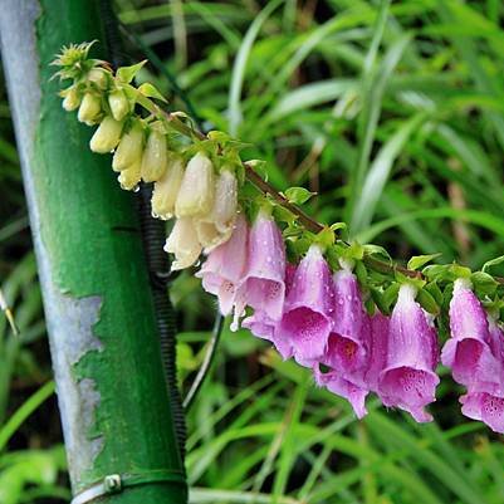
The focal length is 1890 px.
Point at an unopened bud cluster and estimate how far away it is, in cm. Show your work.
Location: (153, 155)
Edges: (63, 52), (224, 240)
Size in the image = sqrt((224 - 63)^2 + (240 - 52)^2) = 248 px
True size ≈ 9.5 cm
Distance from the camera = focal length * true size / size in the image = 1890 * 9.5 / 248 = 72.4 cm
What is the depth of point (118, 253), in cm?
86.7
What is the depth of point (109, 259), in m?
0.864
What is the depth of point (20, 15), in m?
0.897
